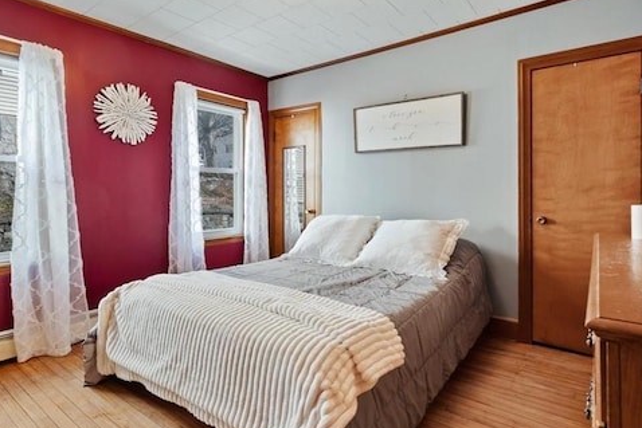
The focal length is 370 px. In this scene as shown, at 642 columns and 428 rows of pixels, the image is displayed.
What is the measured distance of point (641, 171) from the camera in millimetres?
2258

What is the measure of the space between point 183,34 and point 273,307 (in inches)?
99.5

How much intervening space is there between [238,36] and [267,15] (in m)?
0.48

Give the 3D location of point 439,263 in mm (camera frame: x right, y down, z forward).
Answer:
(780, 321, 2441)

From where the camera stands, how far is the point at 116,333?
2130mm

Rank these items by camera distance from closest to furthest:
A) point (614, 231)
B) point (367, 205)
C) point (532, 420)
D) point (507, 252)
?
point (532, 420) → point (614, 231) → point (507, 252) → point (367, 205)

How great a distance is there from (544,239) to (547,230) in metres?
0.07

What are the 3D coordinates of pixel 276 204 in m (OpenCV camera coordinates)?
(-0.51, -0.11, 4.27)

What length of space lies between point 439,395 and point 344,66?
9.58 ft

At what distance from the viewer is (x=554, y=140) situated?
8.32 ft

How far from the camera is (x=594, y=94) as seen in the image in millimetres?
2384

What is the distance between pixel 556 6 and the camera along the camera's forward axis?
2.47 meters

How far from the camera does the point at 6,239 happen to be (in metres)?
2.68

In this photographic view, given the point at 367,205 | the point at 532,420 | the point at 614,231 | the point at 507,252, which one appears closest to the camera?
the point at 532,420

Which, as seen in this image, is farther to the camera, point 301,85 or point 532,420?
point 301,85

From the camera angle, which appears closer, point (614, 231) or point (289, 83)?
point (614, 231)

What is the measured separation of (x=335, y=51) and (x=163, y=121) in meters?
1.68

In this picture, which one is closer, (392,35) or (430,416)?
(430,416)

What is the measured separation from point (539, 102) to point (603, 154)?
1.78 feet

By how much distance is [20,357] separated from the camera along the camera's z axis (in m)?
2.53

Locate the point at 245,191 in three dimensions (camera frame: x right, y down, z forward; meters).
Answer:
(-0.80, -0.25, 3.98)

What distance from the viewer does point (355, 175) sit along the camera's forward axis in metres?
3.60

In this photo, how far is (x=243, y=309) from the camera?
5.58 feet
